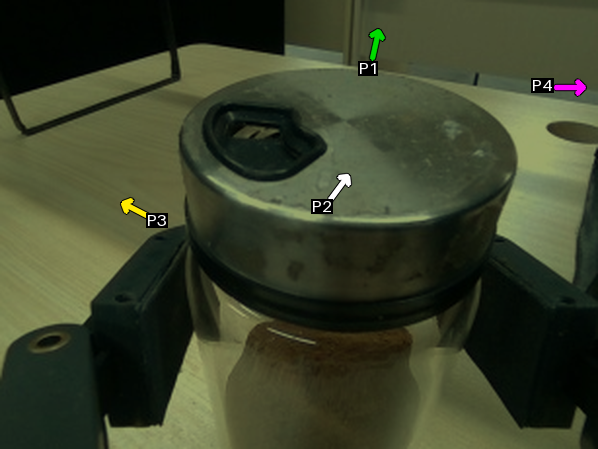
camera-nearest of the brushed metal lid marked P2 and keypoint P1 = The brushed metal lid marked P2.
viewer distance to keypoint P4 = 137cm.
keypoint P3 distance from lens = 29cm.
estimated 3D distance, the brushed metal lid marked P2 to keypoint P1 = 182cm.
